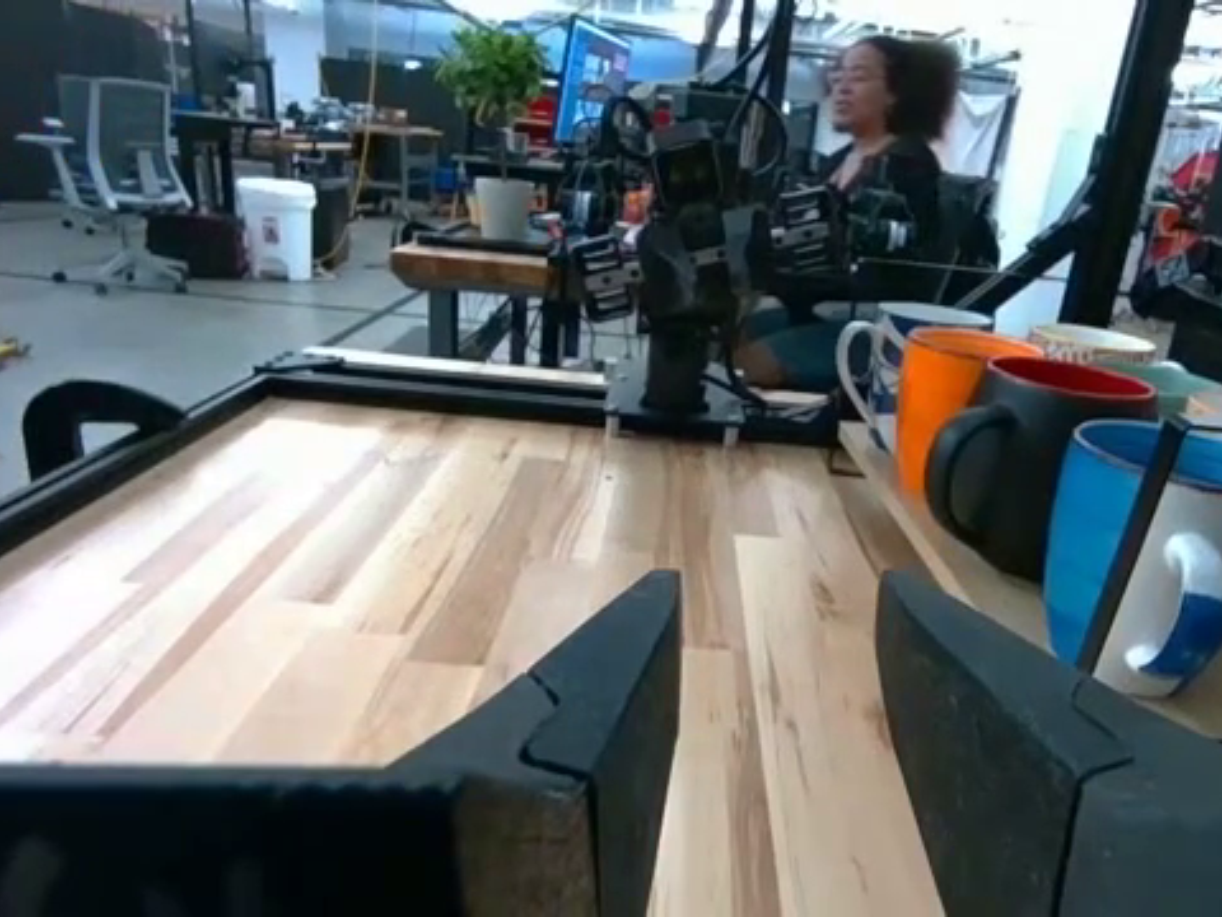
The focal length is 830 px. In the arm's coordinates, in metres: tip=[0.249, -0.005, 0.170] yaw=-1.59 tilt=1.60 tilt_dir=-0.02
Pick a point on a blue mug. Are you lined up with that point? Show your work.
Blue mug: at (1210, 546)
Going straight down, the gripper lands: below the image
Gap right in the image ≈ 0.185 m
Gap up in the image ≈ 0.192 m
Image right, in the arm's axes = (cos(yaw), sin(yaw)) = (cos(-1.59), sin(-1.59)) = (-0.019, -1.000)
Image up, in the arm's axes = (-sin(yaw), cos(yaw)) = (1.000, -0.019)
Move = gap right × image right + gap up × image up = 0.185 × (-0.019, -1.000) + 0.192 × (1.000, -0.019) = (0.188, -0.189) m
Goal = tip + move = (0.249, -0.005) + (0.188, -0.189) = (0.437, -0.194) m
Distance to move = √(0.188² + (-0.189)²) = 0.267 m
Lined up (within 0.02 m)? 0.267 ≥ 0.02, so no
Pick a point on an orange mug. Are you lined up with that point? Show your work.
Orange mug: at (945, 355)
Going straight down, the gripper lands: below the image
Gap right in the image ≈ 0.129 m
Gap up in the image ≈ 0.394 m
Image right, in the arm's axes = (cos(yaw), sin(yaw)) = (cos(-1.59), sin(-1.59)) = (-0.019, -1.000)
Image up, in the arm's axes = (-sin(yaw), cos(yaw)) = (1.000, -0.019)
Move = gap right × image right + gap up × image up = 0.129 × (-0.019, -1.000) + 0.394 × (1.000, -0.019) = (0.392, -0.136) m
Goal = tip + move = (0.249, -0.005) + (0.392, -0.136) = (0.641, -0.141) m
Distance to move = √(0.392² + (-0.136)²) = 0.415 m
Lined up (within 0.02 m)? 0.415 ≥ 0.02, so no
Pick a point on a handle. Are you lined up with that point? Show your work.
Handle: at (1205, 622)
Going straight down, the gripper lands: below the image
Gap right in the image ≈ 0.189 m
Gap up in the image ≈ 0.188 m
Image right, in the arm's axes = (cos(yaw), sin(yaw)) = (cos(-1.59), sin(-1.59)) = (-0.019, -1.000)
Image up, in the arm's axes = (-sin(yaw), cos(yaw)) = (1.000, -0.019)
Move = gap right × image right + gap up × image up = 0.189 × (-0.019, -1.000) + 0.188 × (1.000, -0.019) = (0.184, -0.193) m
Goal = tip + move = (0.249, -0.005) + (0.184, -0.193) = (0.433, -0.198) m
Distance to move = √(0.184² + (-0.193)²) = 0.267 m
Lined up (within 0.02 m)? 0.267 ≥ 0.02, so no
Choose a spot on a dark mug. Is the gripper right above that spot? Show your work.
Dark mug: at (1001, 441)
Going straight down, the gripper lands: below the image
Gap right in the image ≈ 0.142 m
Gap up in the image ≈ 0.311 m
Image right, in the arm's axes = (cos(yaw), sin(yaw)) = (cos(-1.59), sin(-1.59)) = (-0.019, -1.000)
Image up, in the arm's axes = (-sin(yaw), cos(yaw)) = (1.000, -0.019)
Move = gap right × image right + gap up × image up = 0.142 × (-0.019, -1.000) + 0.311 × (1.000, -0.019) = (0.308, -0.148) m
Goal = tip + move = (0.249, -0.005) + (0.308, -0.148) = (0.557, -0.153) m
Distance to move = √(0.308² + (-0.148)²) = 0.342 m
Lined up (within 0.02 m)? 0.342 ≥ 0.02, so no
